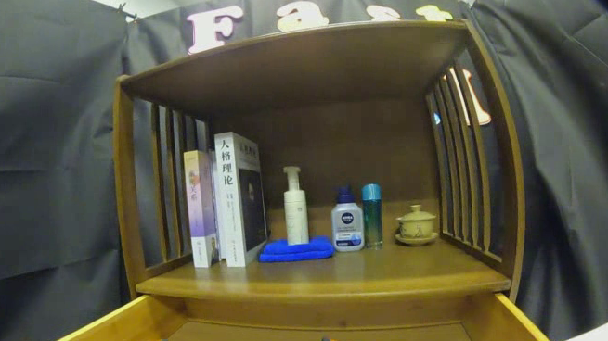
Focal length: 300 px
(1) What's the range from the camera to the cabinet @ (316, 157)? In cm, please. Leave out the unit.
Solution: 69.2
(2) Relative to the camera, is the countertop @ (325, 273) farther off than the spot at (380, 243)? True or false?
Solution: false
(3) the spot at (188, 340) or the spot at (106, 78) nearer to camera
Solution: spot at (188, 340)
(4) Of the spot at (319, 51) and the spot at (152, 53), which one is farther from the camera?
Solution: spot at (152, 53)
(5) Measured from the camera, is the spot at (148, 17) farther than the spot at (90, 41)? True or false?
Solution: true
